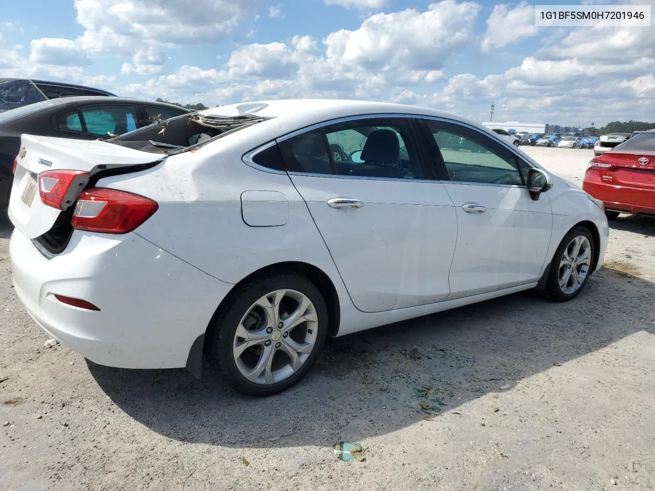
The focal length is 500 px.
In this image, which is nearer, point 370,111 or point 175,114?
point 370,111

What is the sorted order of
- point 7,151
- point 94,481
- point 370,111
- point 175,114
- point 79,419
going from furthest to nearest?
point 175,114 > point 7,151 > point 370,111 > point 79,419 > point 94,481

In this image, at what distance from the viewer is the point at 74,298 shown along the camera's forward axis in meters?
2.30

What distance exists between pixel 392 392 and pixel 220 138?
5.72 ft

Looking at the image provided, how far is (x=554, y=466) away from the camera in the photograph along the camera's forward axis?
2.38m

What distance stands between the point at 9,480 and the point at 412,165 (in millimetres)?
2733

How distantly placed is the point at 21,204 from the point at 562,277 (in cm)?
419

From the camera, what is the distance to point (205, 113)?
3742 mm

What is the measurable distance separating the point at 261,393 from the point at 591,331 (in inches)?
107

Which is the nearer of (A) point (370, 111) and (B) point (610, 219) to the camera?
(A) point (370, 111)

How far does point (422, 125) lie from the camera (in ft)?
11.4

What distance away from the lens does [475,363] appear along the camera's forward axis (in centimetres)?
337

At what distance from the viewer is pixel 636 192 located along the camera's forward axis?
729cm

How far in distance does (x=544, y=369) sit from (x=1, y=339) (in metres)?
3.63

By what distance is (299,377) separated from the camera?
294 centimetres

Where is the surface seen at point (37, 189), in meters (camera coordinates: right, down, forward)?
(-1.52, -0.29, 2.64)

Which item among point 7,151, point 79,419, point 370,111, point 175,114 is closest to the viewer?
point 79,419

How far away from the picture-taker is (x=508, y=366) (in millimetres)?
3342

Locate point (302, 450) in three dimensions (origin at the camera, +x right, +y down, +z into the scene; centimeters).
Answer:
(-12, 98, 241)

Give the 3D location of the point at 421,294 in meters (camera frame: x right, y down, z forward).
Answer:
(0.63, 0.33, 3.35)

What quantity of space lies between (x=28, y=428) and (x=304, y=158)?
198cm

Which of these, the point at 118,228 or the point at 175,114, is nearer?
the point at 118,228

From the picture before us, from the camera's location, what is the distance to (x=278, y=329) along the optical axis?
2785mm
